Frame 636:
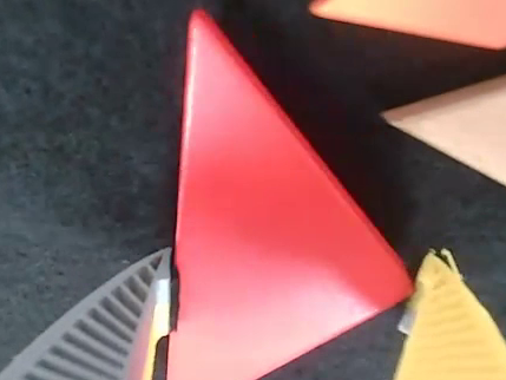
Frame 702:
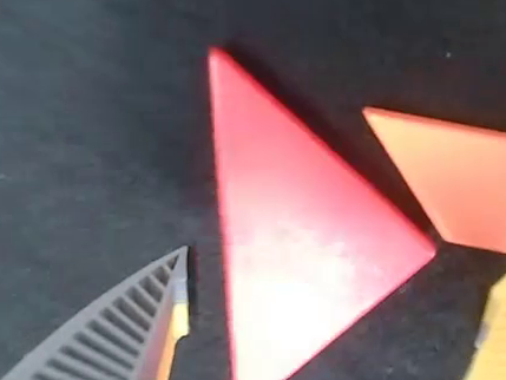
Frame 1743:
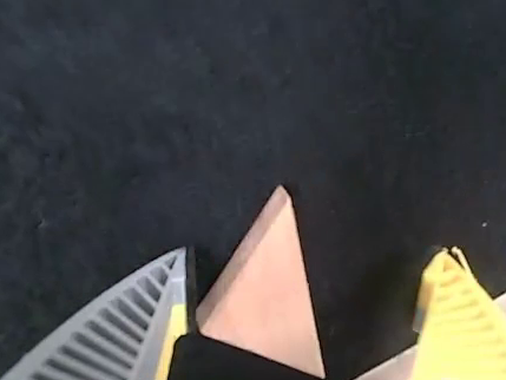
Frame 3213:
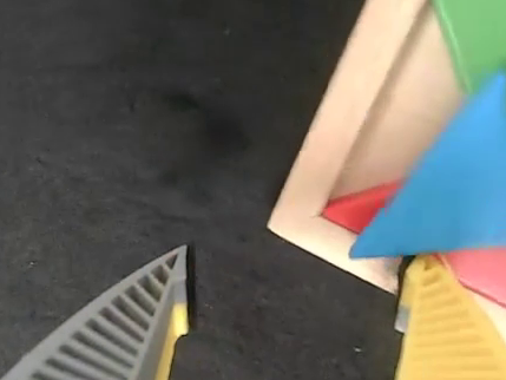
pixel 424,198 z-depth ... 12.1 cm.
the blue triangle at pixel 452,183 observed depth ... 11.8 cm.
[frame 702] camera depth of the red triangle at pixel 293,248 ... 12.9 cm.
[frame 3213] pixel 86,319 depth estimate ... 9.9 cm.
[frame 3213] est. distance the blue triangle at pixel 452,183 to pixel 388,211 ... 1.5 cm.
